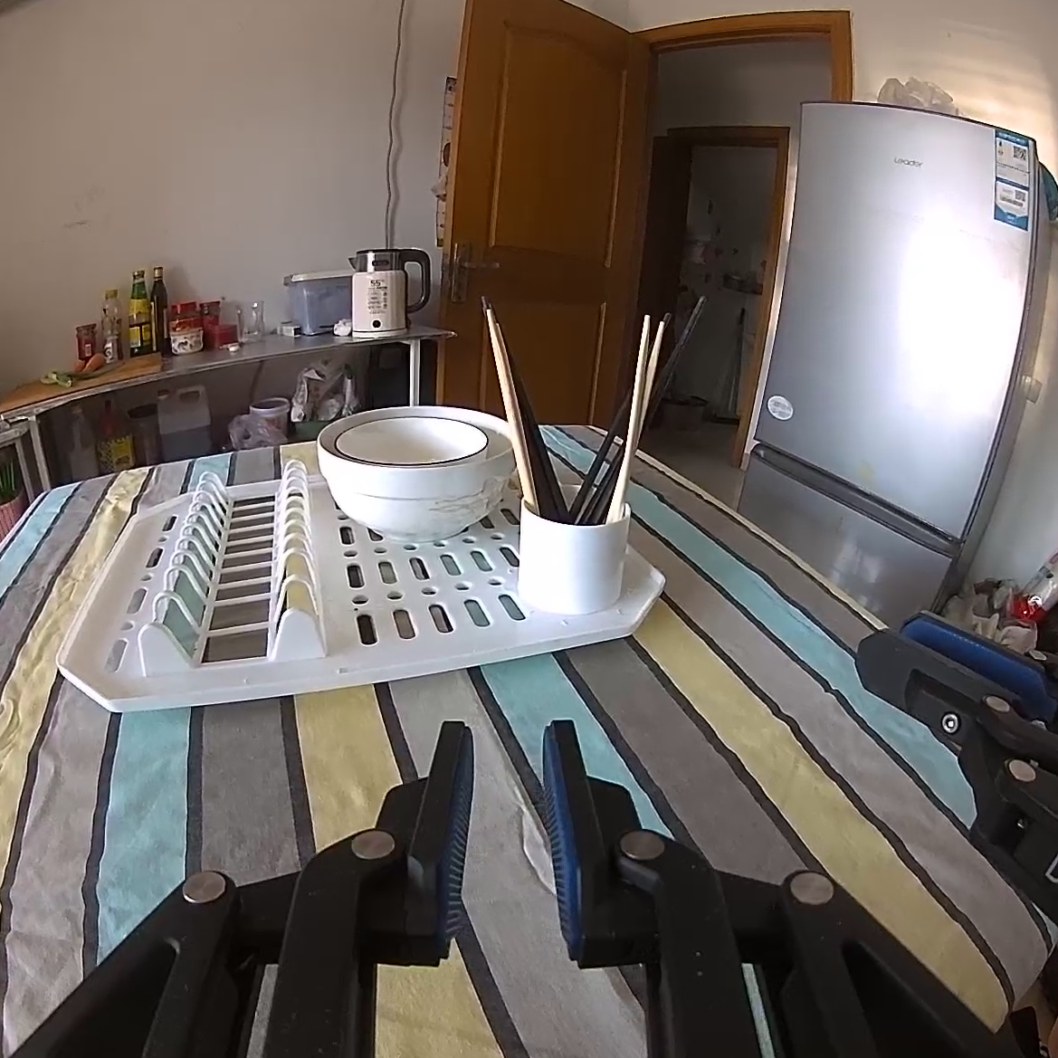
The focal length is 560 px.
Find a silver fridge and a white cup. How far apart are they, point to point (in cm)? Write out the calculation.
Silver fridge: pixel (889, 407), depth ≈ 77.9 cm
White cup: pixel (572, 567), depth ≈ 32.6 cm
Difference across the image ≈ 70.3 cm
Depth difference = 77.9 − 32.6 = 45.3 cm
Distance = √(difference across the image² + depth difference²) = √(70.3² + 45.3²) = 83.6 cm
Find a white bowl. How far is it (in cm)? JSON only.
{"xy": [431, 501], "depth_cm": 36.8}
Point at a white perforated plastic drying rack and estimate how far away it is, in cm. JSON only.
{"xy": [250, 591], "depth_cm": 34.6}
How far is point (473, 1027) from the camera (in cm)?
14.8
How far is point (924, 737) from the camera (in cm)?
27.6
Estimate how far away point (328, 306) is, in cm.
136.4
